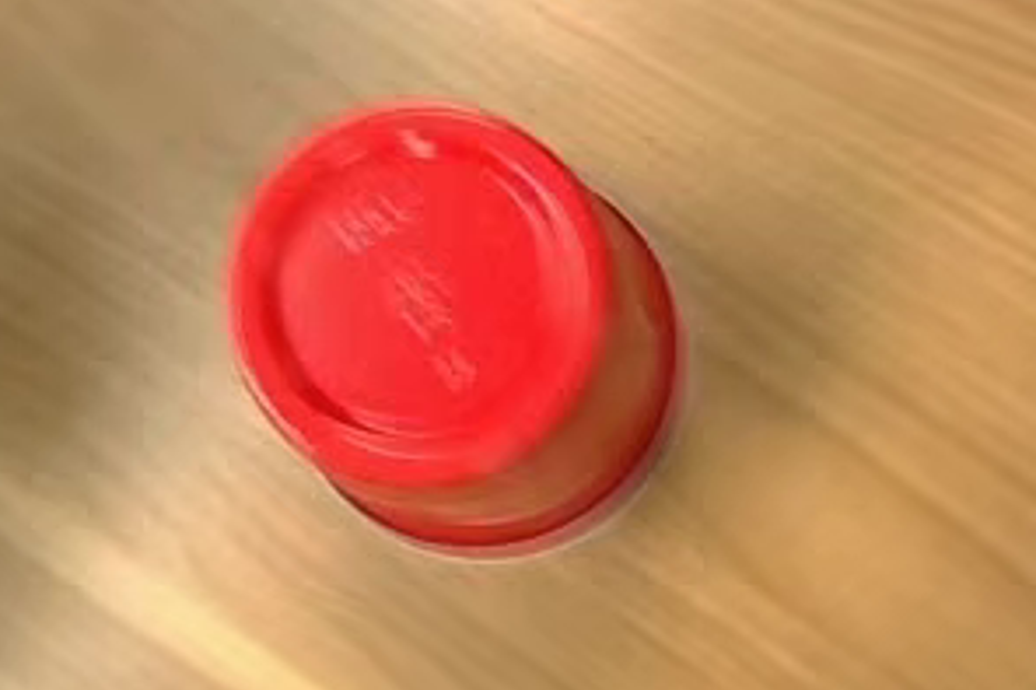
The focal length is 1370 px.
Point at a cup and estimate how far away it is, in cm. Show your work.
Pixel: (456, 323)
Opposite edges: (316, 467), (591, 192)
Size in the image = sqrt((591 - 316)^2 + (467 - 192)^2) = 389 px
Real size: about 6.3 cm
Depth = focal length * real size / size in the image = 1370 * 6.3 / 389 = 22.2 cm
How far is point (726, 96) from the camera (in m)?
0.336
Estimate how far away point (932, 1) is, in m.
0.337
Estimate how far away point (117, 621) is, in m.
0.326
